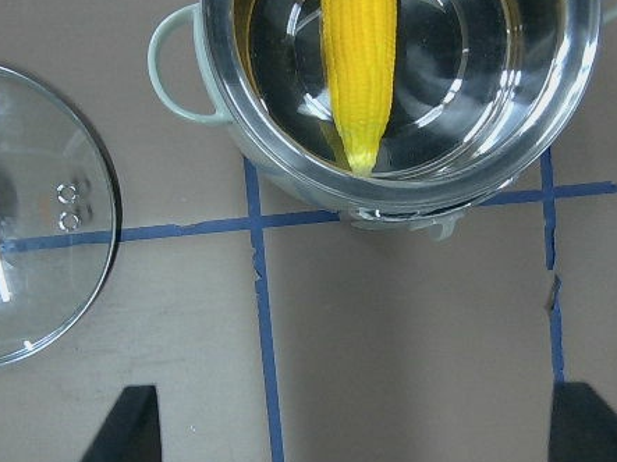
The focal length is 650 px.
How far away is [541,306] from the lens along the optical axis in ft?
1.778

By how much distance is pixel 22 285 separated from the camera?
20.27 inches

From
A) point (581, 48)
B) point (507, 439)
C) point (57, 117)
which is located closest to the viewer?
point (581, 48)

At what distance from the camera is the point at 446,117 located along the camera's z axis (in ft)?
1.557

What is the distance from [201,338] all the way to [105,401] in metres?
0.093

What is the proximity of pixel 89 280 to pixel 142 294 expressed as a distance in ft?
0.141

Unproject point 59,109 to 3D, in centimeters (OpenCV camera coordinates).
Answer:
(-19.5, -9.5, 51.0)

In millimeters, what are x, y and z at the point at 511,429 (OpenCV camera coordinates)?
(171, 167, 546)

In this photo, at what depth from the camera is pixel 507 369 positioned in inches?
21.37

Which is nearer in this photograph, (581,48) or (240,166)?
(581,48)

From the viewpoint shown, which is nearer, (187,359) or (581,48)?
(581,48)

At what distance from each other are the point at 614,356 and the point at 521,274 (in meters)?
0.108

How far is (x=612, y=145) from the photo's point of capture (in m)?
0.539

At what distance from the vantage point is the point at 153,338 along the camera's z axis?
1.719 feet

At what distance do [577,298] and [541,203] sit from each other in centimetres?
8.6

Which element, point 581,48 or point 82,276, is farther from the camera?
point 82,276

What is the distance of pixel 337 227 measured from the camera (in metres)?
0.529

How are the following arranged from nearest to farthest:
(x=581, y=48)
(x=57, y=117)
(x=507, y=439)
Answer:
(x=581, y=48) → (x=57, y=117) → (x=507, y=439)

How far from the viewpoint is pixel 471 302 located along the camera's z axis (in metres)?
0.538

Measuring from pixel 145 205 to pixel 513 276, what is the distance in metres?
0.305

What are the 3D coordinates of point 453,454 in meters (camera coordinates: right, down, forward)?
(0.122, 0.188, 0.544)

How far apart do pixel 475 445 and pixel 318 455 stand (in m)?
0.133

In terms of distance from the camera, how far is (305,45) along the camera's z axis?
48.1 cm
